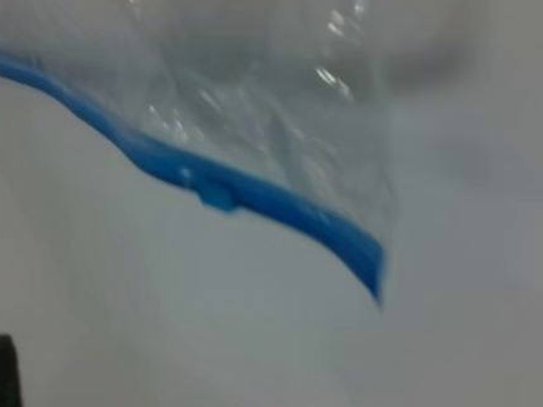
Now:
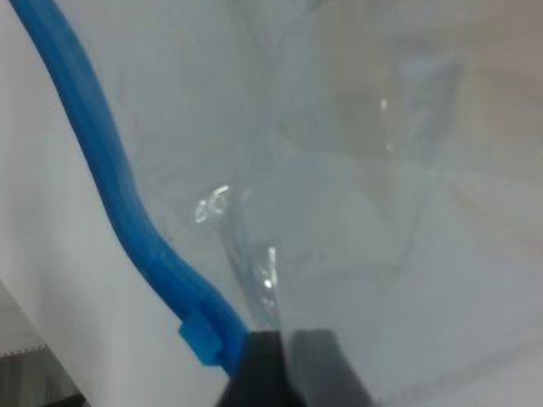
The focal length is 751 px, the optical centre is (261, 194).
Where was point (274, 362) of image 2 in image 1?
on the gripper
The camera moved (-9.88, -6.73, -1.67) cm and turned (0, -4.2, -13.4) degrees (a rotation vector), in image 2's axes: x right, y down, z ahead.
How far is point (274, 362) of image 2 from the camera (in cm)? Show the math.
In image 1: it moves with the camera, so can't triangulate
Estimated depth: about 10.3 cm
